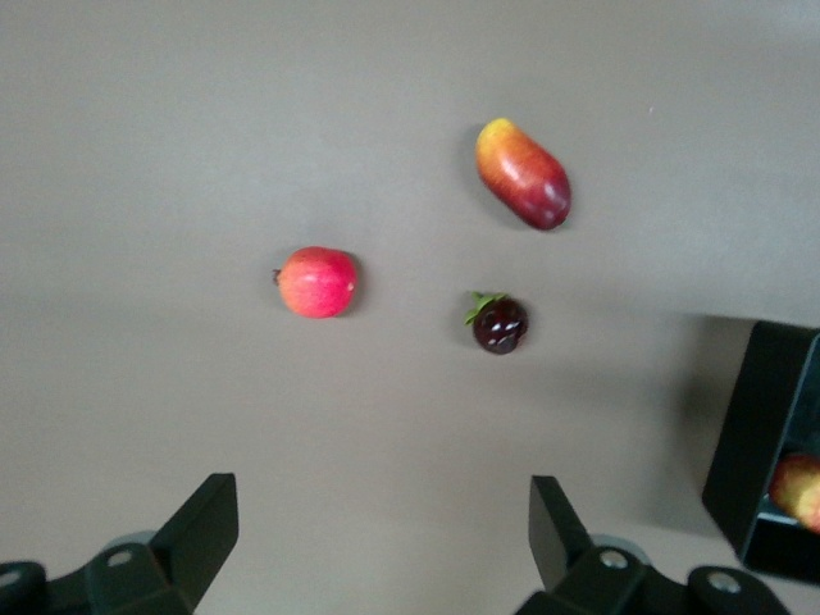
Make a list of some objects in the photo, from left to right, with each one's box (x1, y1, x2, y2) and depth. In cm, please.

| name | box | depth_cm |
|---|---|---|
| red yellow apple | [274, 246, 357, 319] | 49.6 |
| red yellow apple | [475, 118, 571, 231] | 47.3 |
| black box | [702, 322, 820, 584] | 46.0 |

